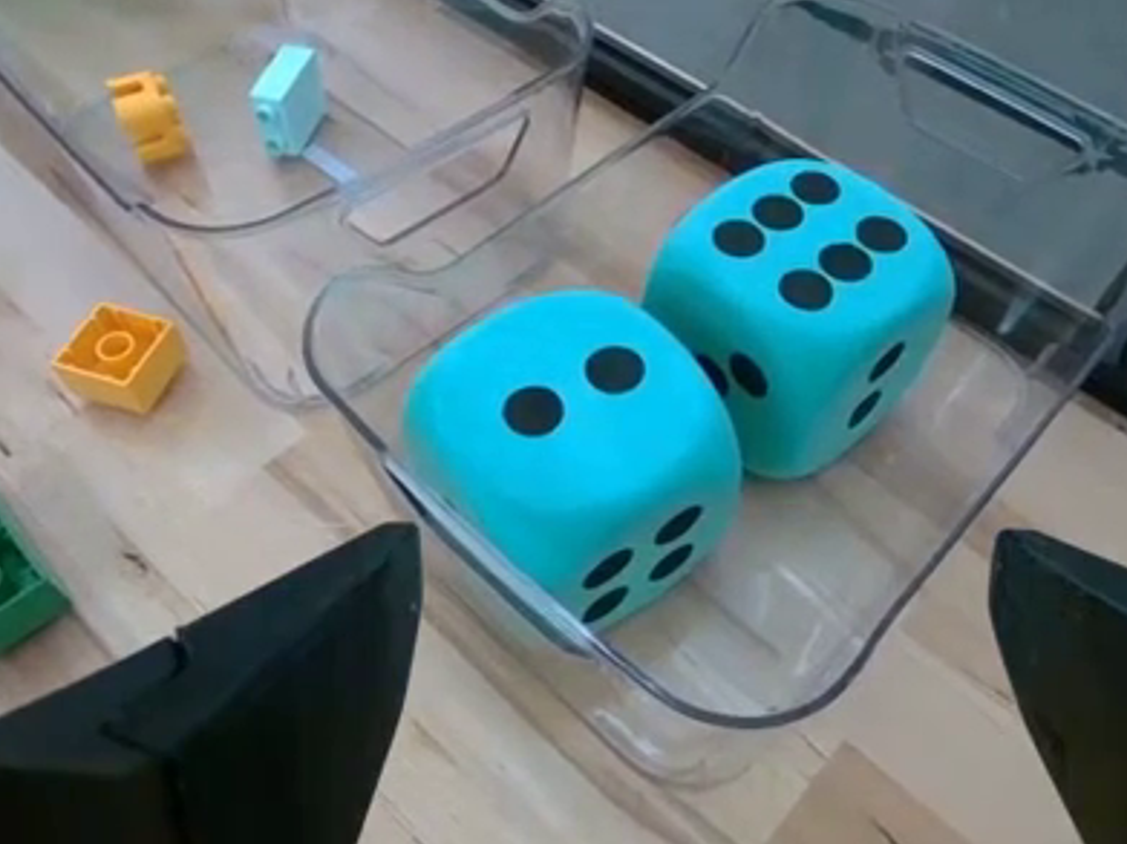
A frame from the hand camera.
1. How wide is the yellow-orange block seen at (119, 361), so I know how far to open the claw?
Around 40 millimetres.
2. How far back from the lens is the yellow-orange block seen at (119, 361)?
Around 347 millimetres.
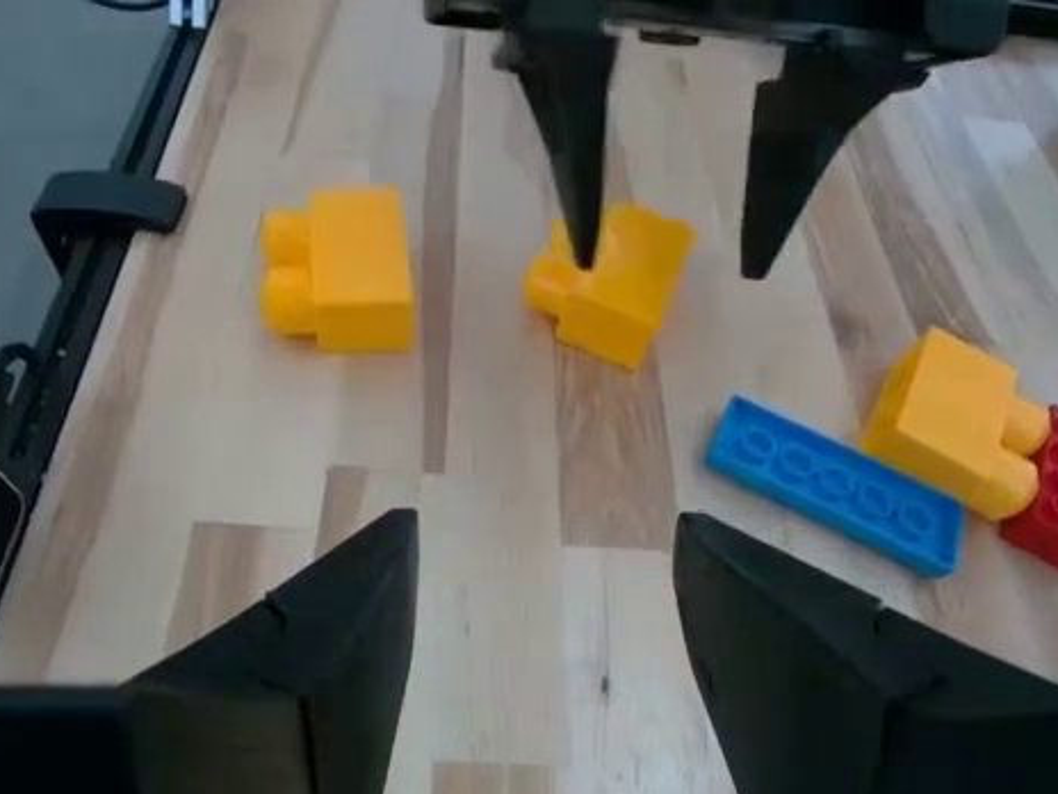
3. How far back from the lens is the yellow block seen at (951, 430)?
Around 282 millimetres.
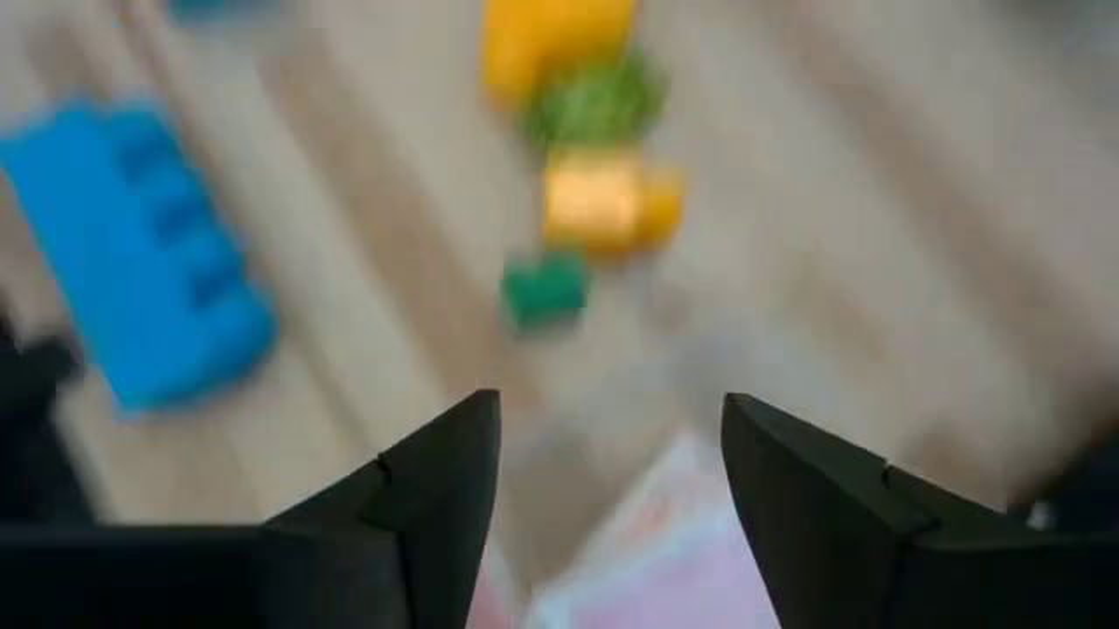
4. How far back from the lens is the small green block seen at (542, 282)?
Around 220 millimetres.
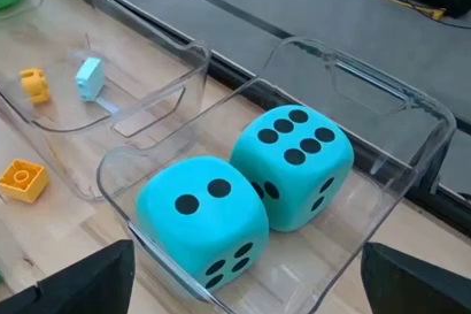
5. How far back from the lens is the yellow-orange block seen at (22, 183)?
Around 348 millimetres.
